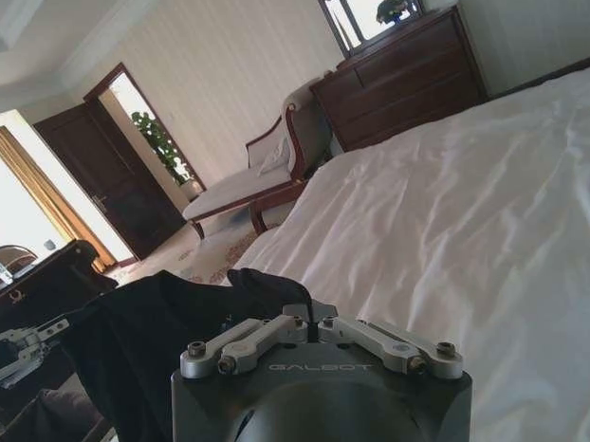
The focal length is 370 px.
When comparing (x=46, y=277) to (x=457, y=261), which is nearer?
(x=457, y=261)

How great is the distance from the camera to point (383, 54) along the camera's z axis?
2668 mm

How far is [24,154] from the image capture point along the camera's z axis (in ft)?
14.557

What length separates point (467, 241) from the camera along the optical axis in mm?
690

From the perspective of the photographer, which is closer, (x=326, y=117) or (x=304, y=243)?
(x=304, y=243)

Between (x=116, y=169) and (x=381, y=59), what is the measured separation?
3584 millimetres

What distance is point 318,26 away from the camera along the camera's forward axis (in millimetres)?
3176

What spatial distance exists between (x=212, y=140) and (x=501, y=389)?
413.6 cm

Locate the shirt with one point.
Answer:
(171, 322)

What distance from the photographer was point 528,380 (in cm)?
42.8

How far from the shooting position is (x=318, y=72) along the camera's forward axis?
11.110 ft

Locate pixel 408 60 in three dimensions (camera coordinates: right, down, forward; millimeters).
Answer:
(798, -1134, 2627)

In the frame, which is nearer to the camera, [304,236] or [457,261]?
[457,261]

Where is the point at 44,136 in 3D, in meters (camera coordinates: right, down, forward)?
(-2.870, -0.972, 4.175)

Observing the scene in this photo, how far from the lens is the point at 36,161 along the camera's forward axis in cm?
447.9

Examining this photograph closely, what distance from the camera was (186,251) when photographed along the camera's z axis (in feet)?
13.102

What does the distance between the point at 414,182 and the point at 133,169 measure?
458.8cm

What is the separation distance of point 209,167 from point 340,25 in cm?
221.1
